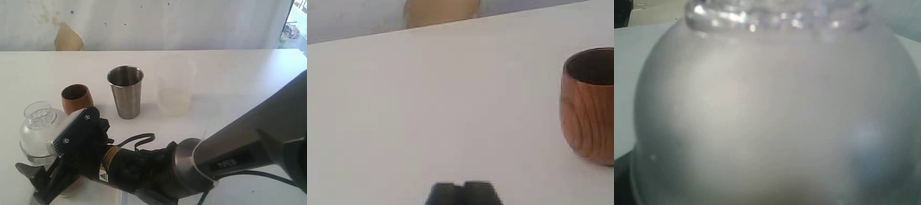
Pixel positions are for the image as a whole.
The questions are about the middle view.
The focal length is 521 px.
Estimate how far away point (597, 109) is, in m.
0.382
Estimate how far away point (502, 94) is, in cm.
53.9
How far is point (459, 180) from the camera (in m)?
0.426
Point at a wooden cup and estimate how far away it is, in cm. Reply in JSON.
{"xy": [609, 107], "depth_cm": 37.8}
